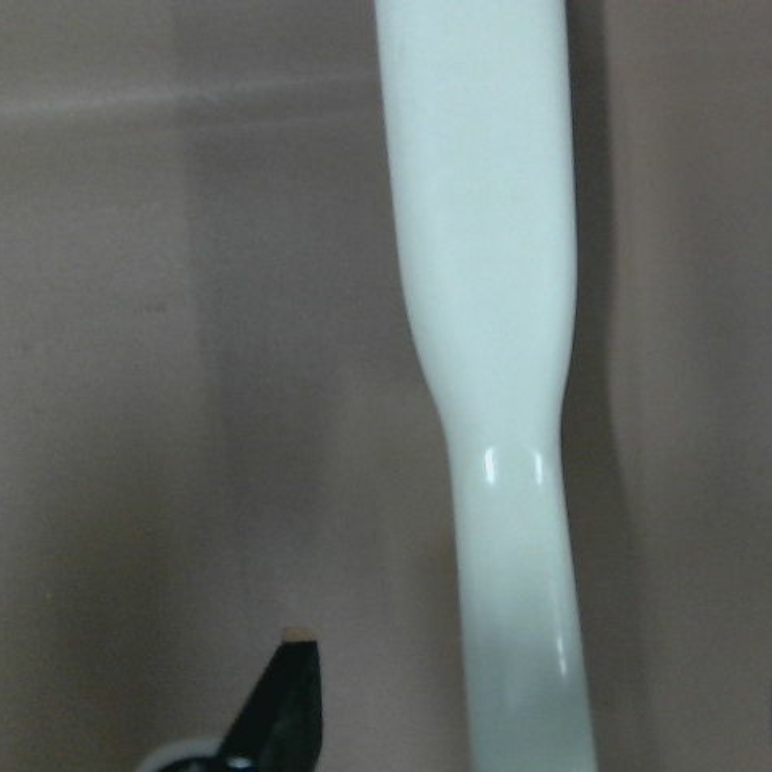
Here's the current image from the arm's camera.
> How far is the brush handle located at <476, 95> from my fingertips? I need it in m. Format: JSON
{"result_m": 0.118}
